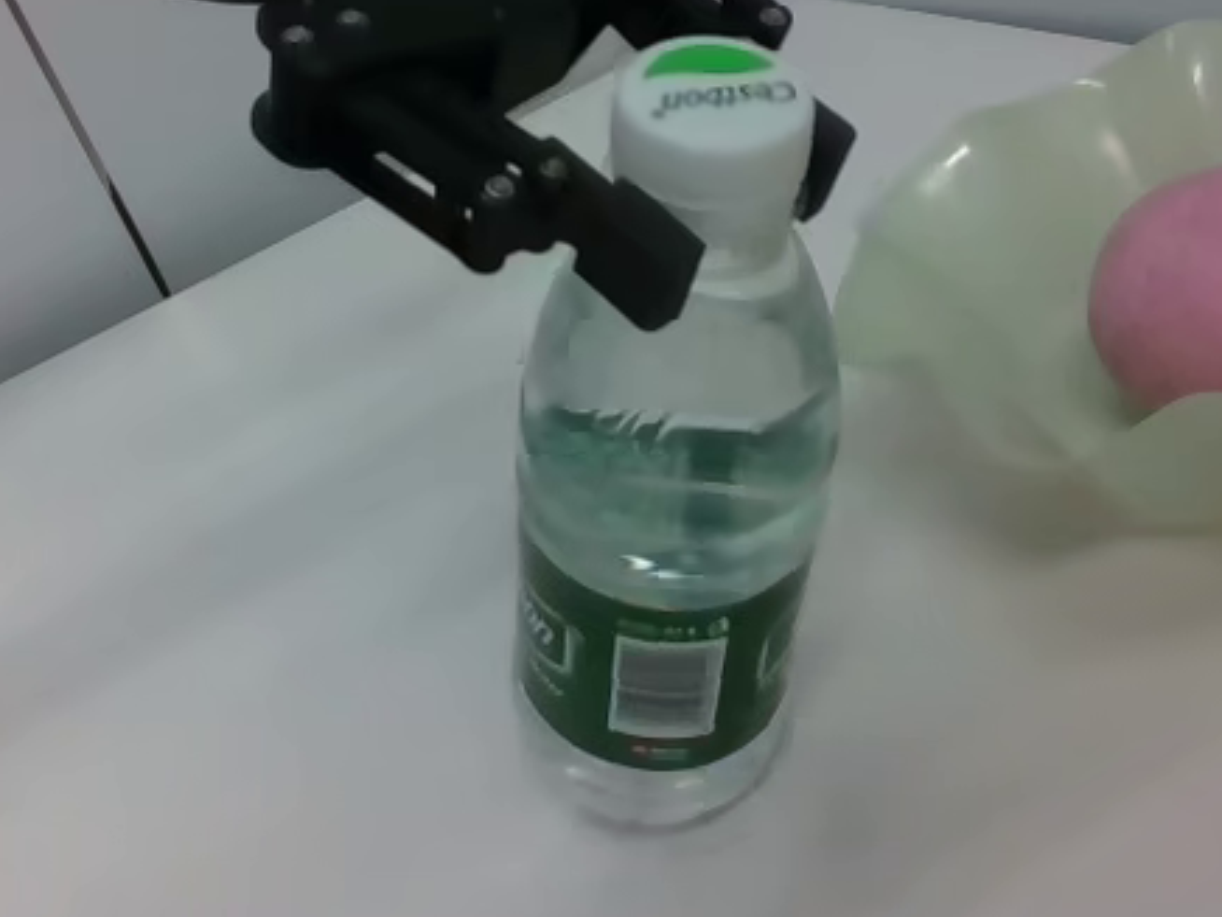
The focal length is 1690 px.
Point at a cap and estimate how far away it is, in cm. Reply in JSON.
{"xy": [713, 116], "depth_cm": 28.4}
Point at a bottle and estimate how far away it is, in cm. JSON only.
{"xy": [676, 447], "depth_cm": 31.1}
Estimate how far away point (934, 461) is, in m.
0.458
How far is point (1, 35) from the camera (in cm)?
77.6
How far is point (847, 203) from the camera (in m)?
0.623
